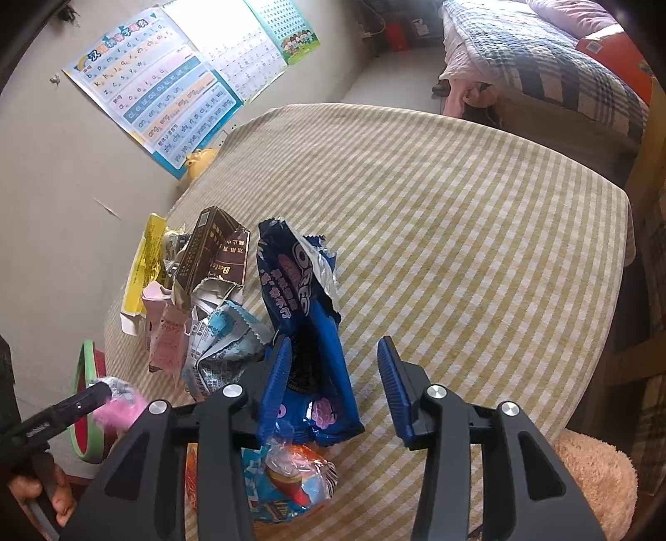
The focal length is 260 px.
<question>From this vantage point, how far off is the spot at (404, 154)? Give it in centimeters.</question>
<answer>18.8</answer>
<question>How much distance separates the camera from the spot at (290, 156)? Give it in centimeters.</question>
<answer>25.6</answer>
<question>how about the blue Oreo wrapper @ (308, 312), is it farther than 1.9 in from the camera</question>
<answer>yes</answer>
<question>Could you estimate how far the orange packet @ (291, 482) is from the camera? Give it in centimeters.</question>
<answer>8.5</answer>
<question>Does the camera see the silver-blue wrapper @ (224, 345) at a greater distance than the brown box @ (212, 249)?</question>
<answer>no</answer>
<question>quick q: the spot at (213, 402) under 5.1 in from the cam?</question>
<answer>yes</answer>
